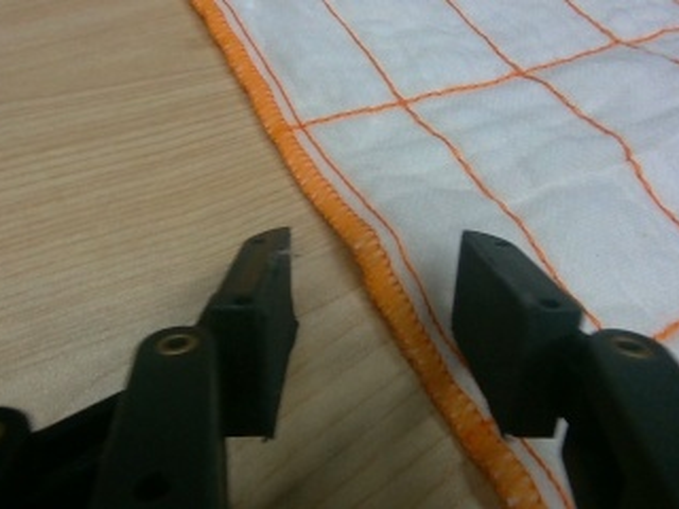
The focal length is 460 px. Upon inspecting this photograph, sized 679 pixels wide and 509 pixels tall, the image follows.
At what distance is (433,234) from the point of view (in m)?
0.123

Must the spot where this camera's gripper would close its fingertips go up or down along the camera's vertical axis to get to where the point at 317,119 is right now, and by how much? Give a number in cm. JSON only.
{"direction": "up", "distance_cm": 4.8}

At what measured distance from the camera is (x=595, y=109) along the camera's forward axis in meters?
0.153

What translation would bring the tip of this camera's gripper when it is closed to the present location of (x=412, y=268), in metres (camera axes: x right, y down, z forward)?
(0.010, -0.003, 0.005)

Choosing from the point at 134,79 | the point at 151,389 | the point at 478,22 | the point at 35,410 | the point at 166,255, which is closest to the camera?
the point at 151,389

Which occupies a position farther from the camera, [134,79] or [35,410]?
[134,79]

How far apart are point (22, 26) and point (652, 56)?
0.223 meters

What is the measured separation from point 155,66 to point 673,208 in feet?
0.540

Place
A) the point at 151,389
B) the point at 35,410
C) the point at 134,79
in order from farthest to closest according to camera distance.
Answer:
the point at 134,79 → the point at 35,410 → the point at 151,389

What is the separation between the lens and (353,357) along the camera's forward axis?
0.105m

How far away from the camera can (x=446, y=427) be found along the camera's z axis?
9.9 centimetres

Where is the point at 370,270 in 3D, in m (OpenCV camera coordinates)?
(0.008, 0.004, 0.116)

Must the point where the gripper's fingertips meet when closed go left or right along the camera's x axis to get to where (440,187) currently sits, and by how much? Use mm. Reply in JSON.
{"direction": "right", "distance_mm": 20}

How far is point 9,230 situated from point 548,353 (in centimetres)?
12.5

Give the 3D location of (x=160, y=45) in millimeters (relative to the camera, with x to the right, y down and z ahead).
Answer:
(-60, -70, 152)

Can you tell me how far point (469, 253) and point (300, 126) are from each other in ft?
0.244

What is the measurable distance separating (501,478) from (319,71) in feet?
0.419

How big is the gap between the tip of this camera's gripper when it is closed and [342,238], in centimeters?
1.5

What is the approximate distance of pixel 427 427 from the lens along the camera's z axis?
3.90 inches

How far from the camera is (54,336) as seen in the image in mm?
102

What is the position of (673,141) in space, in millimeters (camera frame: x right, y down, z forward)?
(108, -37, 149)

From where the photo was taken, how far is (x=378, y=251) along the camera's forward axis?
4.65 inches

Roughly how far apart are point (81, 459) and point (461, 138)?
0.125 metres

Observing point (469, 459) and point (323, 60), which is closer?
point (469, 459)

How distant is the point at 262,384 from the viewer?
0.074m

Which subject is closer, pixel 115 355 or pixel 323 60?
pixel 115 355

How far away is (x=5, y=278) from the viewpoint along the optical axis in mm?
108
